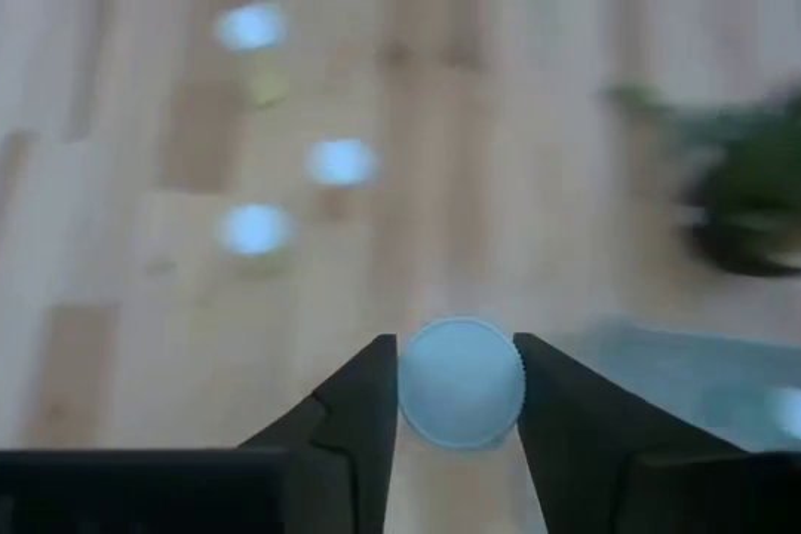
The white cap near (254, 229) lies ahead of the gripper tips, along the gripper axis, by 137 mm.
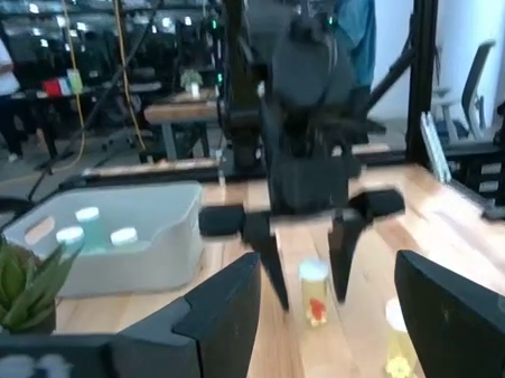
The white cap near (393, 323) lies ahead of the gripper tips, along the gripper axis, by 131 mm.
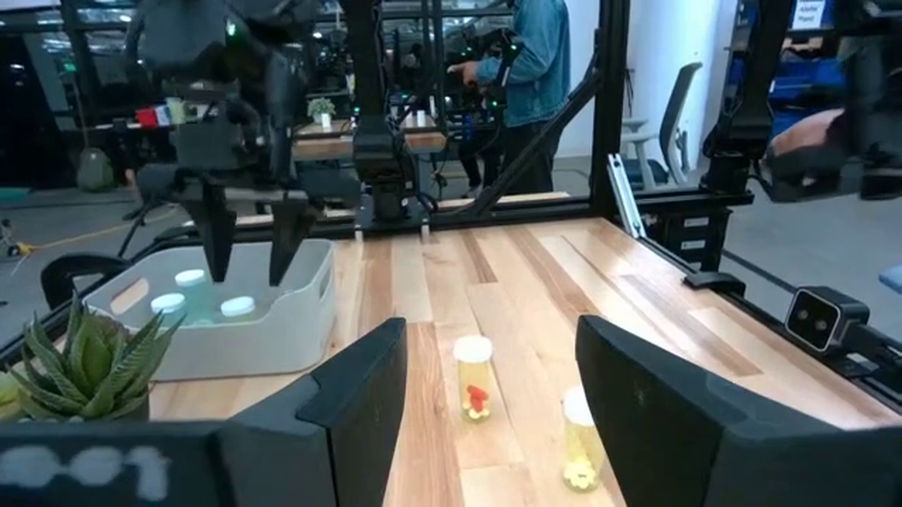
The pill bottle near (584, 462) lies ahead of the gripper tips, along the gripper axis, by 132 mm.
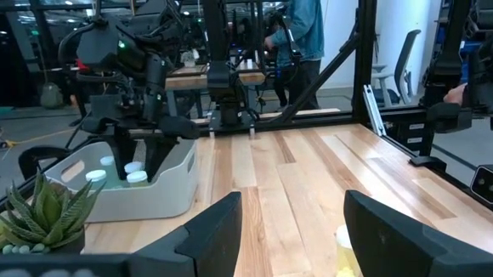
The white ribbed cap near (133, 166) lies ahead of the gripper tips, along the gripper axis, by 294 mm.
